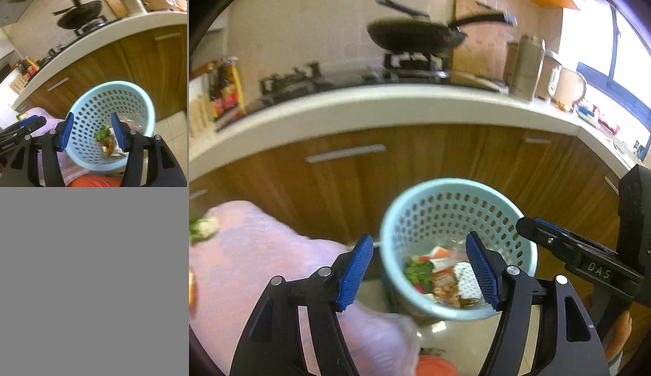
From the camera, how far is the light blue perforated trash basket near (497, 224)?
=> 0.361 m
Find the depth of the white counter near (390, 101).
=> 0.242 m
How big is the depth gap between the spot at pixel (560, 192) and the spot at pixel (418, 281)?
=> 0.240 m
Estimate depth: the spot at pixel (365, 189).
=> 0.368 m
Can you tell if the spot at pixel (329, 176) is more than 0.7 m away from the camera? Reply YES or NO.
=> NO
Which is farther away in this picture, the spot at pixel (488, 165) or the spot at pixel (412, 208)?
=> The spot at pixel (488, 165)
